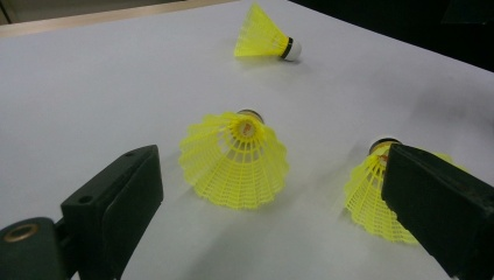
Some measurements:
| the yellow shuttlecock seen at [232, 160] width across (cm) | 6.4 |
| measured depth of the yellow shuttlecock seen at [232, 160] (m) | 0.189 |
